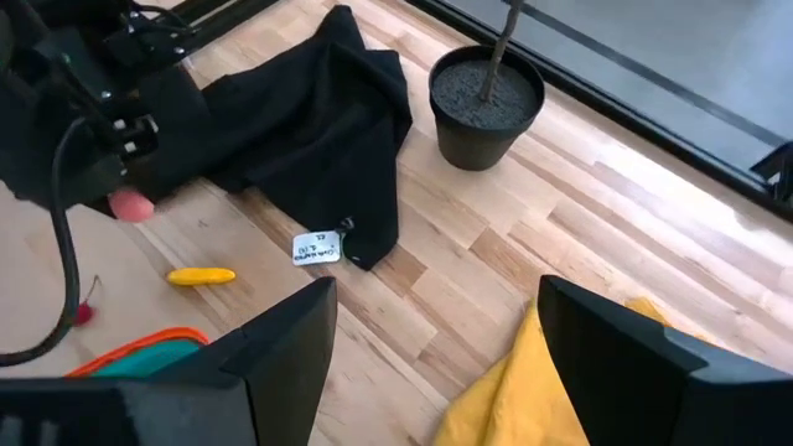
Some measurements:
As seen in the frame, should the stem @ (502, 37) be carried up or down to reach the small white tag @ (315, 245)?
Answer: down
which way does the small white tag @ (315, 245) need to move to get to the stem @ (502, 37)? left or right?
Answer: right
